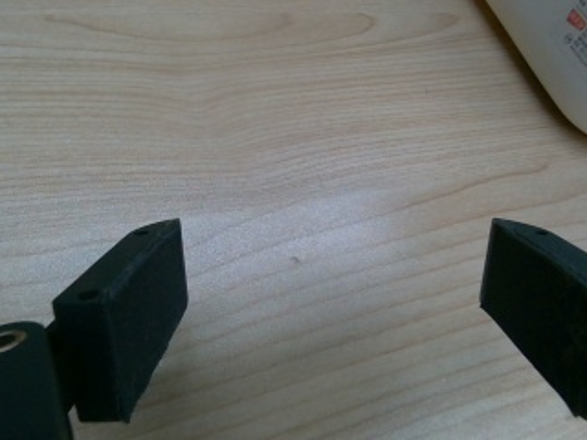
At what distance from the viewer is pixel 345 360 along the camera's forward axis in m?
0.12

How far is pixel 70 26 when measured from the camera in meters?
0.15

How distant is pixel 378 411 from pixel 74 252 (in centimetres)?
10.0

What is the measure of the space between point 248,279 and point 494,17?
0.20m

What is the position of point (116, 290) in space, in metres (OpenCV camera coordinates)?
(-0.029, 0.012, 0.066)

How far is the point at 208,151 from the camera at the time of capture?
14.1 centimetres

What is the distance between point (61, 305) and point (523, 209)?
0.16 meters

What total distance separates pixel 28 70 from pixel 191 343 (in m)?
0.11

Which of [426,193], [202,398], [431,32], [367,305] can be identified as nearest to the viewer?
[202,398]

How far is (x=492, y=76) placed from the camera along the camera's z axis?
19.1 centimetres

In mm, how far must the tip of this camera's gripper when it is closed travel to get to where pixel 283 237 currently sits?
23

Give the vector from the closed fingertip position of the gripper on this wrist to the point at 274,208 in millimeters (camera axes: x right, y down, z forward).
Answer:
(-17, -12, 22)

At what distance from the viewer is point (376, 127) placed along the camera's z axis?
6.36 inches

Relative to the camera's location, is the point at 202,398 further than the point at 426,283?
No

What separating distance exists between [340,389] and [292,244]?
0.05m

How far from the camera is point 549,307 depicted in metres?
0.08

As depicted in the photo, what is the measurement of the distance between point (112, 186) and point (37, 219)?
0.076ft

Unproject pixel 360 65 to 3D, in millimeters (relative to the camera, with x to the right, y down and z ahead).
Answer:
(30, -69, 176)

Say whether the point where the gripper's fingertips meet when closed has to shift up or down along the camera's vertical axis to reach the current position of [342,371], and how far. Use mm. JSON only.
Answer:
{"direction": "down", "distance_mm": 37}

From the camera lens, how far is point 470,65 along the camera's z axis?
19.2cm

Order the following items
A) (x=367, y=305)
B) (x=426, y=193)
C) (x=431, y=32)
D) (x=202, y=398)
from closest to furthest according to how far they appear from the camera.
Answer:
(x=202, y=398)
(x=367, y=305)
(x=426, y=193)
(x=431, y=32)

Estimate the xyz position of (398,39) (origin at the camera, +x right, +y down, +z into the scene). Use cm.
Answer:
(5.1, -8.7, 19.0)

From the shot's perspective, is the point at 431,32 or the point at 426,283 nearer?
the point at 426,283

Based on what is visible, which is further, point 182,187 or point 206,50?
point 206,50

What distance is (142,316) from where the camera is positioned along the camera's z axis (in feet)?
0.24

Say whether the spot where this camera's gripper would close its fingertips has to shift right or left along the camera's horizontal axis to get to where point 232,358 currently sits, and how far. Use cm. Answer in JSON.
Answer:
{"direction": "left", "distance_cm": 2.7}

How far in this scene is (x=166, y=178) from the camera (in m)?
0.13
